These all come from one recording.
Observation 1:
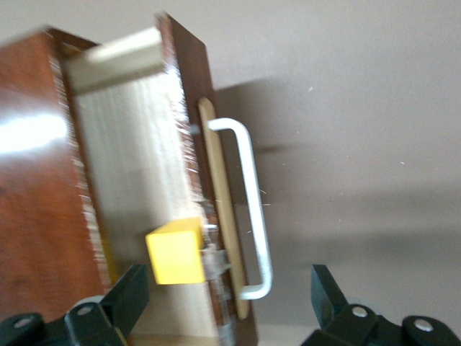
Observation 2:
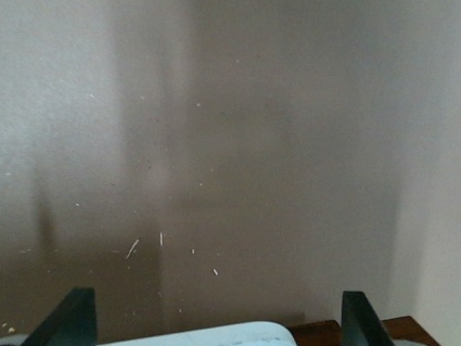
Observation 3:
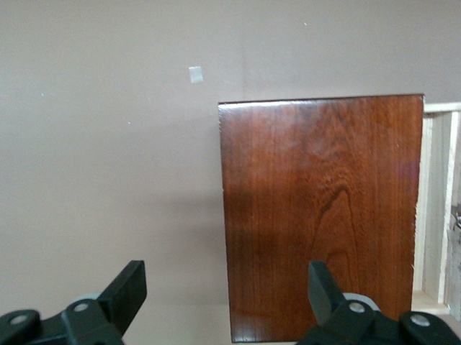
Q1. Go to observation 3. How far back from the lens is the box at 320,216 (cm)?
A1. 37.2

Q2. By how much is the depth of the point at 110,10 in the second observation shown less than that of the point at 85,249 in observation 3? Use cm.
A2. 36.0

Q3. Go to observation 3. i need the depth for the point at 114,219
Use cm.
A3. 59.8

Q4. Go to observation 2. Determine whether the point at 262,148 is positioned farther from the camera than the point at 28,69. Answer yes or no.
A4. yes

